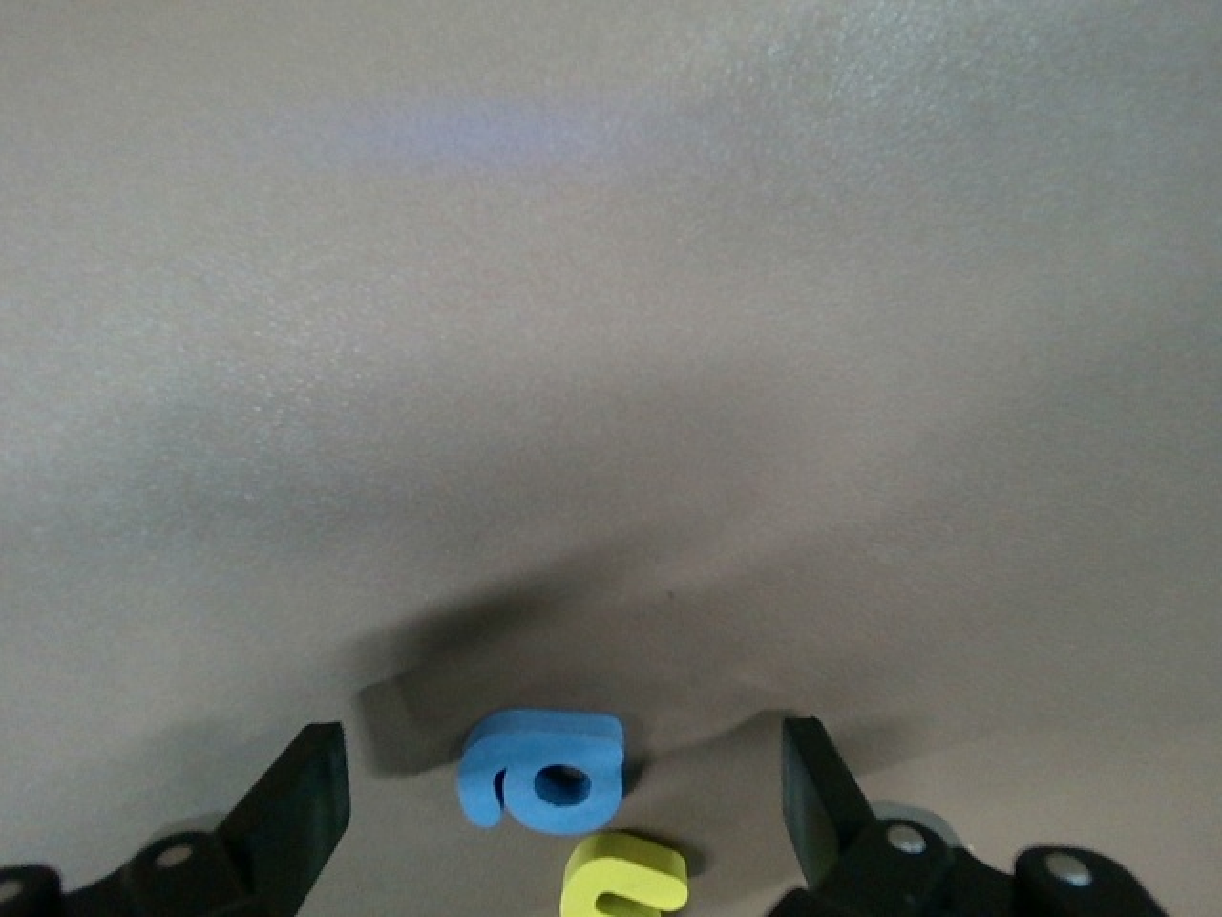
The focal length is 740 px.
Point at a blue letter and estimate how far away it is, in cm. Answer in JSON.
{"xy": [545, 770], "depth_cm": 15.0}
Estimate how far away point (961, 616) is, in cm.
14.2
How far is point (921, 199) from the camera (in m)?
0.124
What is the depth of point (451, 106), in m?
0.123
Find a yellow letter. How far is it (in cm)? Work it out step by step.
Position in the image: (623, 877)
Endpoints: (564, 874), (686, 874)
Apparent size = 686 - 564 = 122 px
Real size ≈ 2.5 cm
Depth = focal length · real size / apparent size = 740 · 2.5 / 122 = 15.2 cm
